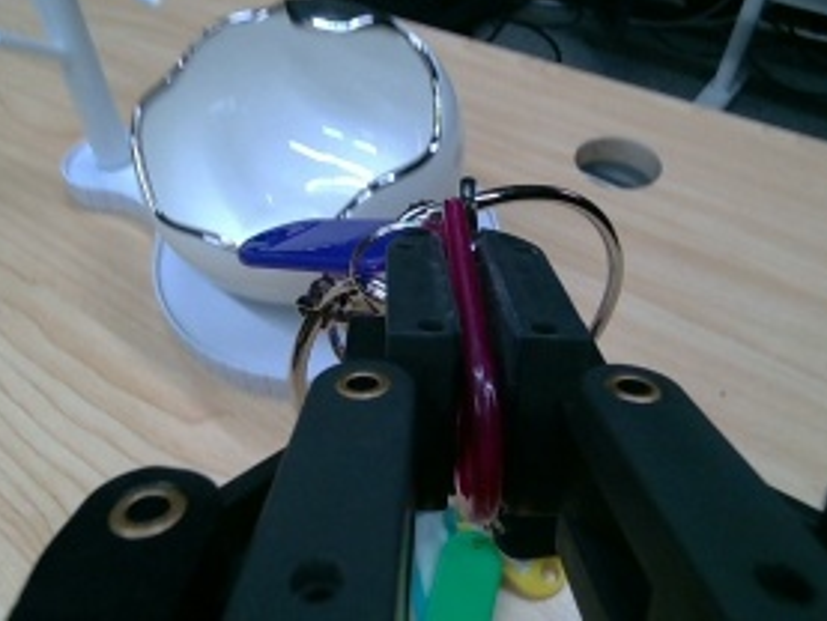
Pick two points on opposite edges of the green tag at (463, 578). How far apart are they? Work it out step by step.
Actual size ≈ 1.9 cm
Endpoints: (438, 572), (496, 586)
Size in pixels = √((496 - 438)² + (586 - 572)²) = 60 px
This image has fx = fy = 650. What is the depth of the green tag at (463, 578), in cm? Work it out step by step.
Distance = focal length × actual size / size in pixels = 650 × 1.9 / 60 = 20.6 cm
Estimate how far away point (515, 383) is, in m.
0.078
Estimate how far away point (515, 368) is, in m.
0.078
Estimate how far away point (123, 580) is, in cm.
5.1
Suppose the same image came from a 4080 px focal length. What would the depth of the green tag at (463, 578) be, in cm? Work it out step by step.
Distance = focal length × actual size / size in pixels = 4080 × 1.9 / 60 = 129.2 cm
